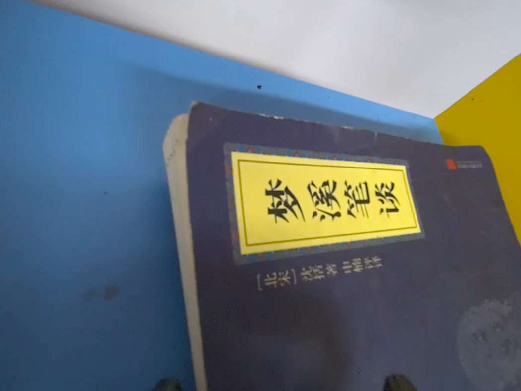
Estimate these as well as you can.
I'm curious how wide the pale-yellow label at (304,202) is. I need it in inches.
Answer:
~1.2 in
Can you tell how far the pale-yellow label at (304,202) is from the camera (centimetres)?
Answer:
~12.1 cm
